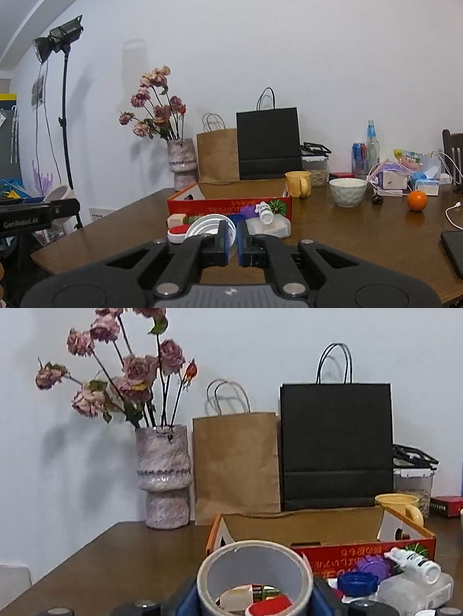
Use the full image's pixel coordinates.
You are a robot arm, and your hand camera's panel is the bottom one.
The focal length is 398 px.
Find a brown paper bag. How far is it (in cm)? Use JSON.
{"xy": [237, 465], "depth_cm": 93.6}
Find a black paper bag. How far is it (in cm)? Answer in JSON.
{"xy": [335, 446], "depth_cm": 87.6}
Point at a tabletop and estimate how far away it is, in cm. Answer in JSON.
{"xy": [131, 560], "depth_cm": 70.7}
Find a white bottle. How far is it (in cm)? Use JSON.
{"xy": [412, 562], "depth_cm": 46.0}
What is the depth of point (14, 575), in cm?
107.6
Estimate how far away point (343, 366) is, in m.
0.949
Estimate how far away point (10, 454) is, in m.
1.020
